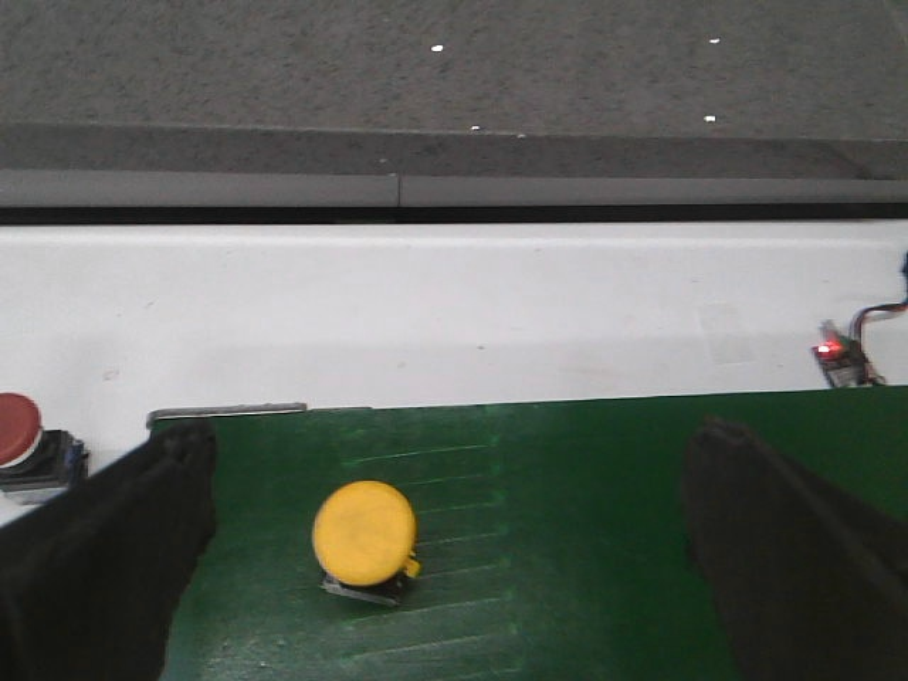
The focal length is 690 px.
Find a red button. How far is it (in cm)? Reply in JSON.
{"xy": [20, 417], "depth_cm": 34.2}
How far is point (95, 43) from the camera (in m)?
0.45
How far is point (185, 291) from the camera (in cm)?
46.9
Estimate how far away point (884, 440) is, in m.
0.37
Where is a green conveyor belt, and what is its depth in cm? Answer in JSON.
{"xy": [559, 575], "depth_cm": 32.7}
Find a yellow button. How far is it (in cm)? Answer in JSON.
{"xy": [363, 532], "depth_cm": 27.3}
